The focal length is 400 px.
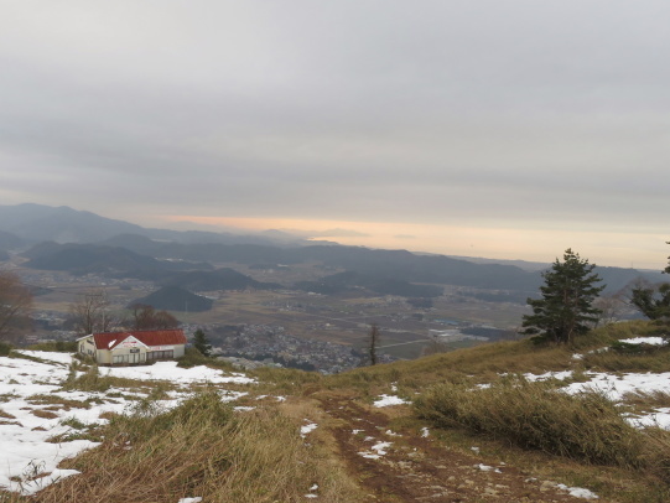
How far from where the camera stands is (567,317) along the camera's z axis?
1021 inches

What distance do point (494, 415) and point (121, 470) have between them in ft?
19.6

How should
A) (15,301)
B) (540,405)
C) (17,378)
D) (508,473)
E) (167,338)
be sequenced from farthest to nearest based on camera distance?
(167,338)
(15,301)
(17,378)
(540,405)
(508,473)

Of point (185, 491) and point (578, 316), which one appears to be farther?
point (578, 316)

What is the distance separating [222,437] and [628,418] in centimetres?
644

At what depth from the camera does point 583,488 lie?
205 inches

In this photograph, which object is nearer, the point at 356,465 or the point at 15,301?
the point at 356,465

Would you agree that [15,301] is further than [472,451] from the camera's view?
Yes

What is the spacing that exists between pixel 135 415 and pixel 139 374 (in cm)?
1799

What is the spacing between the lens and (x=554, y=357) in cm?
2083

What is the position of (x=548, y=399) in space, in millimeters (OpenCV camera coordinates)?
(3346, 2432, 7217)

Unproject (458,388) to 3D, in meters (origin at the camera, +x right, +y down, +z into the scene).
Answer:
(2.68, 3.16, 9.81)

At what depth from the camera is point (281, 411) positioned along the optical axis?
32.6 feet

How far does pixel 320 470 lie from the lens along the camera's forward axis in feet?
18.3

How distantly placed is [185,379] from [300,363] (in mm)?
43426

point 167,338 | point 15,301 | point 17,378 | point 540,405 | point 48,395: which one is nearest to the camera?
point 540,405

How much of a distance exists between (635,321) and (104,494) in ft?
110

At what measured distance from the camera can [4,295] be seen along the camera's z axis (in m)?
31.3

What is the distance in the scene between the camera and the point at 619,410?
23.5ft

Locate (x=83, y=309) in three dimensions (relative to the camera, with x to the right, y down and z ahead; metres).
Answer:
(-36.18, 8.36, 52.67)

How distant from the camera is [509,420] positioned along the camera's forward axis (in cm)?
718

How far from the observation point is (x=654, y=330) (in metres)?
20.1

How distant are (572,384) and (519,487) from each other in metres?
7.09
